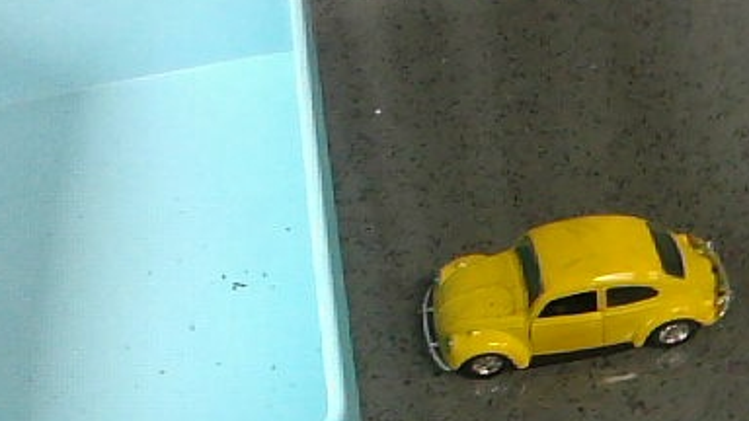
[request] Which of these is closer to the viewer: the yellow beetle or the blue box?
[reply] the yellow beetle
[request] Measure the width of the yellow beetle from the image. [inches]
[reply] about 1.9 inches
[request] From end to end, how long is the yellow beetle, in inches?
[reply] about 4.5 inches
